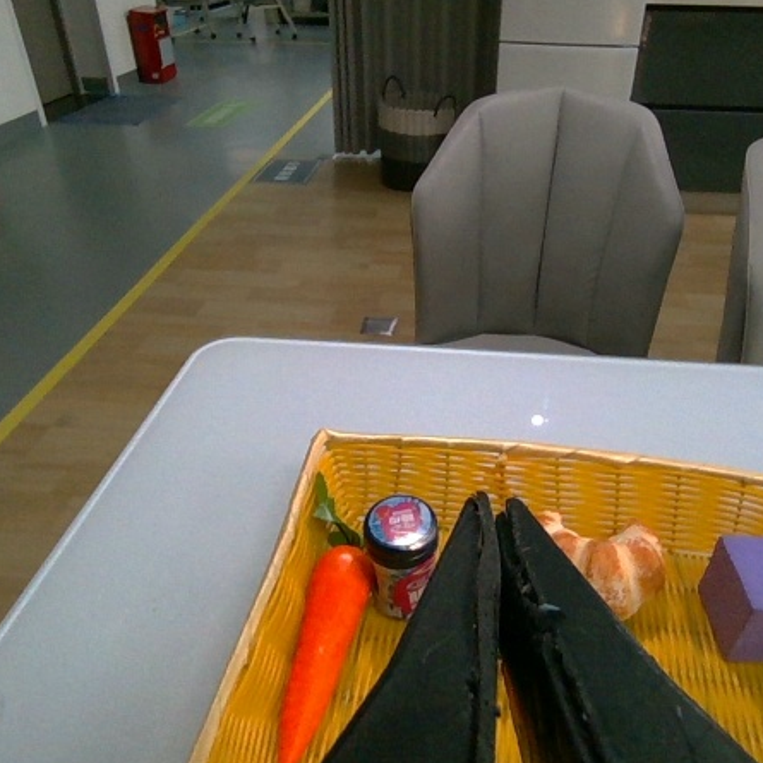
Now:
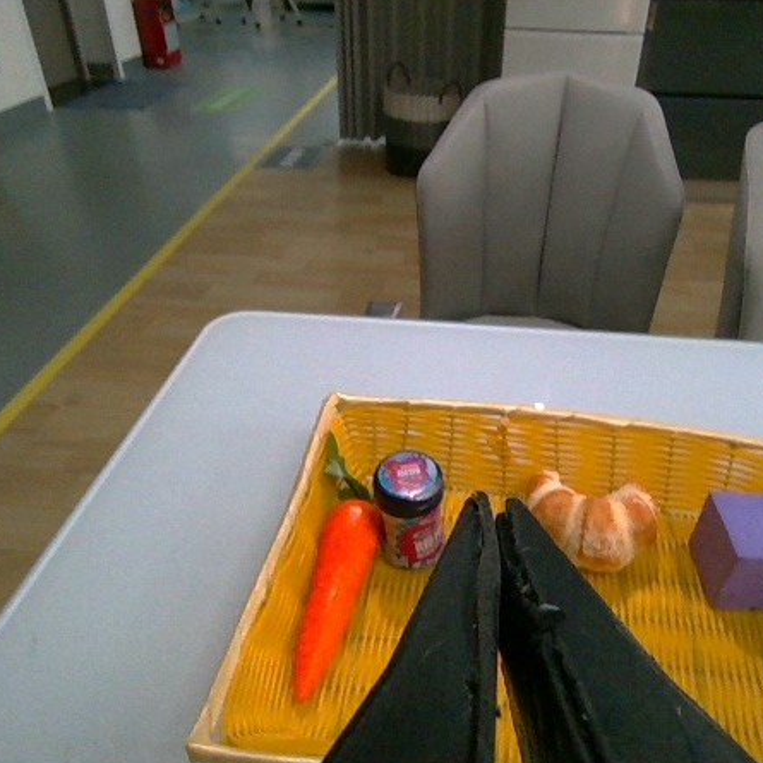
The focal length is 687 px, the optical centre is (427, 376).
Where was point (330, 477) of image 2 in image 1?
[318, 521]
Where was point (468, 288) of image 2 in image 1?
[464, 308]
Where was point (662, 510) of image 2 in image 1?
[669, 550]
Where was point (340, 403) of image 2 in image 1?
[329, 441]
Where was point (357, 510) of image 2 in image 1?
[347, 557]
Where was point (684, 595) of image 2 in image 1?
[695, 646]
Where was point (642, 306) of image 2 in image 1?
[642, 323]
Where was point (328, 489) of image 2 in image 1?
[317, 534]
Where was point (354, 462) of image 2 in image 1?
[344, 503]
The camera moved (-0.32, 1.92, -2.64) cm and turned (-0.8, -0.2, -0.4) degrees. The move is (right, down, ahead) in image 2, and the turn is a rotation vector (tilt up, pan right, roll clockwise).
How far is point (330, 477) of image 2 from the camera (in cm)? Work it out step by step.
Same point in image 1: (318, 521)
Lens distortion: small
Without the rotation = (318, 521) rotated by (0.8, 0.2, 0.4) degrees = (320, 510)
Shift in y = 510 - 477 = 33 px
Pixels from centre = 510 - 376 = 134 px
Depth = (focal length · move down - pixels from centre · move ahead) / shift = (687 · 1.92 - 134 · (-2.64)) / 33 = (1319.04 - (-353.76)) / 33 = 1672.8 / 33 = 50.7 cm
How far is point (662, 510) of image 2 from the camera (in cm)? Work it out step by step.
Same point in image 1: (669, 550)
Lens distortion: small
Without the rotation = (669, 550) rotated by (0.8, 0.2, 0.4) degrees = (670, 542)
Shift in y = 542 - 510 = 32 px
Pixels from centre = 542 - 376 = 166 px
Depth = (focal length · move down - pixels from centre · move ahead) / shift = (687 · 1.92 - 166 · (-2.64)) / 32 = (1319.04 - (-438.24)) / 32 = 1757.28 / 32 = 54.9 cm
